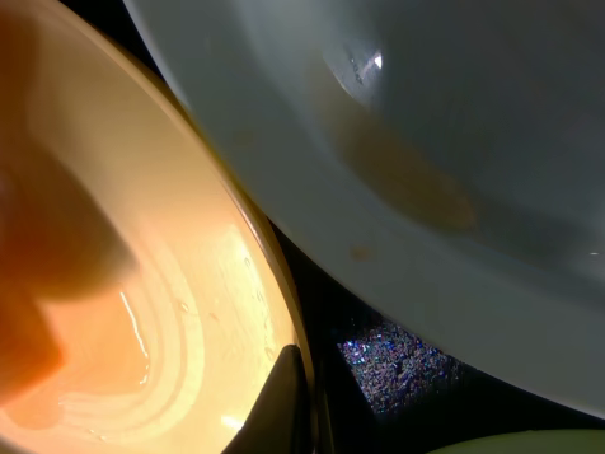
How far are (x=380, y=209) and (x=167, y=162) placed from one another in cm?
4.6

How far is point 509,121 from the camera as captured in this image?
7.0cm

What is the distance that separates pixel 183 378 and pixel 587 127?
0.345ft

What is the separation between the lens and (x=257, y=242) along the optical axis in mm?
87

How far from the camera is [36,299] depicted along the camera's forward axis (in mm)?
108

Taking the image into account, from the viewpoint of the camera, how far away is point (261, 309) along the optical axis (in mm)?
92

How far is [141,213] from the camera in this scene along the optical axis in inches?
3.72

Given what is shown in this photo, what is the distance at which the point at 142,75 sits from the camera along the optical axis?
3.25 inches

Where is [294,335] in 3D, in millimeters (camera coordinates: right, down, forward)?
(-2, 24, 91)

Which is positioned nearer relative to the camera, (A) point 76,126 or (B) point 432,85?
(B) point 432,85

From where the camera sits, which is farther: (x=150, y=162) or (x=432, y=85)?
(x=150, y=162)

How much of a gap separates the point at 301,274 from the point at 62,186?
0.203 ft

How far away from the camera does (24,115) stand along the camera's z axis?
0.095 meters

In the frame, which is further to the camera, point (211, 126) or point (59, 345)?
point (59, 345)

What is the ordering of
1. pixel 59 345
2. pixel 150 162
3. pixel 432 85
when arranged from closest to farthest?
pixel 432 85
pixel 150 162
pixel 59 345

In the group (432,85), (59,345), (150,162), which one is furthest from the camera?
(59,345)

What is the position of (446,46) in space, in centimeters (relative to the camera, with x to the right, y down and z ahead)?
(2.3, -2.9, 6.7)

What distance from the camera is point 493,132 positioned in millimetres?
70

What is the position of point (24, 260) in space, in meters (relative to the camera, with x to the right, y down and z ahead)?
(-0.072, 0.009, 0.106)

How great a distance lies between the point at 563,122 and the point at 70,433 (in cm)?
15.4

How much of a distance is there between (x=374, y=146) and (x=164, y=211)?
49 millimetres

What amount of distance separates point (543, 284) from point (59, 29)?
108 millimetres

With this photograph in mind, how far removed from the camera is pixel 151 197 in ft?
0.302
